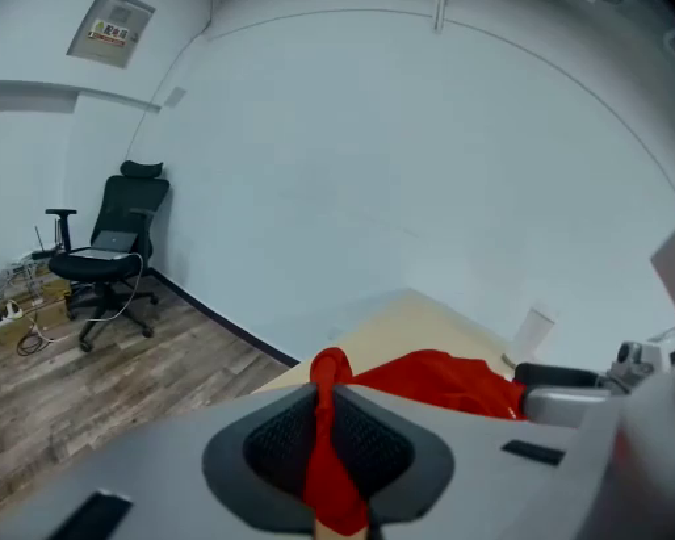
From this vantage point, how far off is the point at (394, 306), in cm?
around 55.3 cm

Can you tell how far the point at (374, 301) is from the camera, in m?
around 0.917 m

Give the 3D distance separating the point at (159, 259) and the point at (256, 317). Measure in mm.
around 1108 mm

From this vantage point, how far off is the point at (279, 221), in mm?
around 976 mm

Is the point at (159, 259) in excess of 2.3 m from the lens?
no

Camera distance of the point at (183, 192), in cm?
around 112.2 cm

